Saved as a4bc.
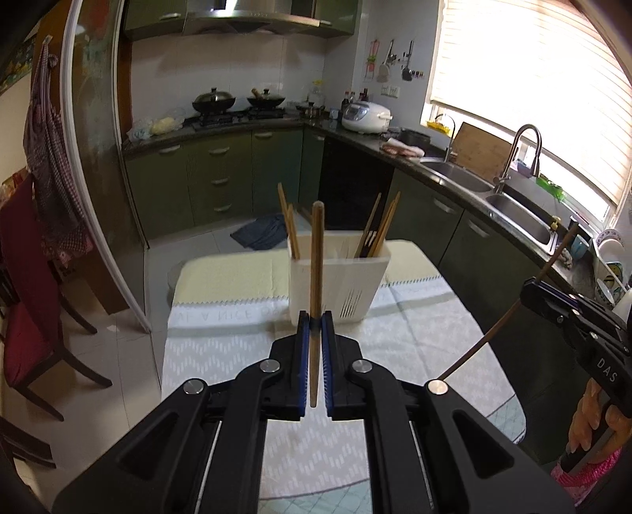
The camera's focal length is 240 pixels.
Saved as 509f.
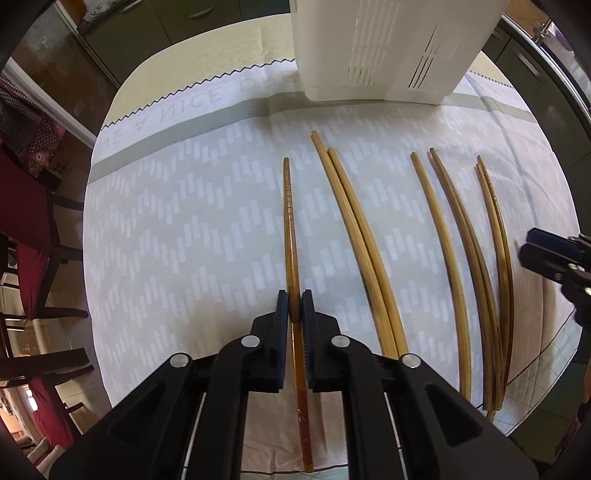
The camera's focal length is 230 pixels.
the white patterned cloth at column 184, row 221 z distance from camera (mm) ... 143
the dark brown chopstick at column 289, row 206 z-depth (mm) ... 141
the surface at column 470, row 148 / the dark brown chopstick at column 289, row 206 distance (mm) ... 173
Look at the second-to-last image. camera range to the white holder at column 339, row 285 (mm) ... 352
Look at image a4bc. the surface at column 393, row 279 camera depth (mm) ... 534
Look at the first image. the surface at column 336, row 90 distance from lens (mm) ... 1808
